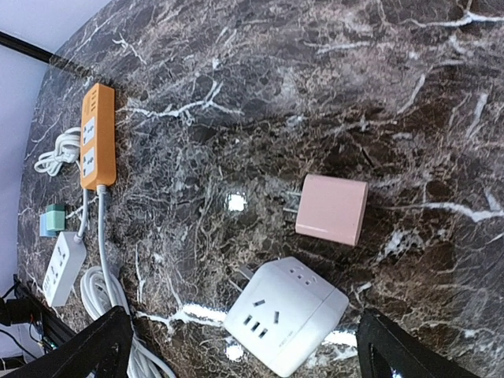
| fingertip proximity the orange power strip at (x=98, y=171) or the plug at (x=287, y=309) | The plug. |
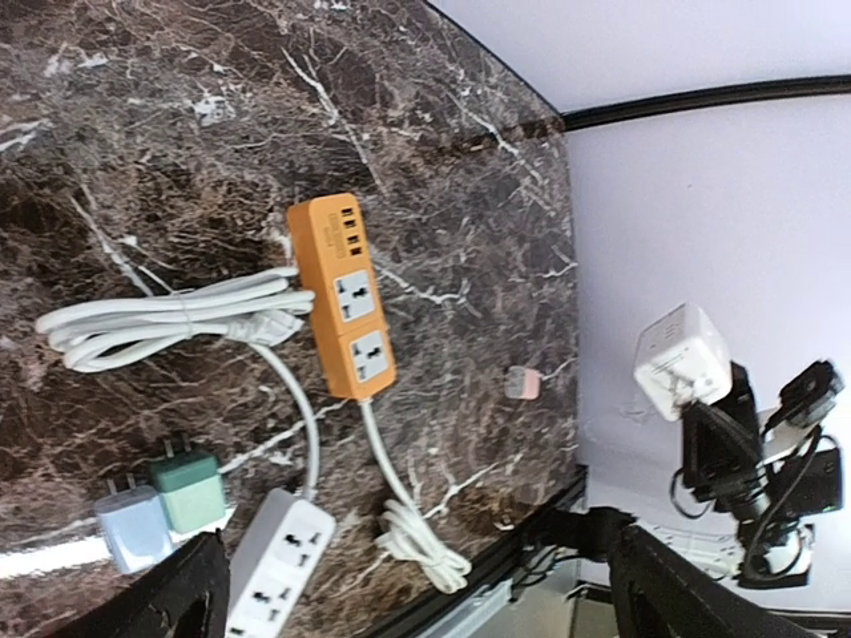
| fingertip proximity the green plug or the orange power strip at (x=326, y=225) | The green plug. |
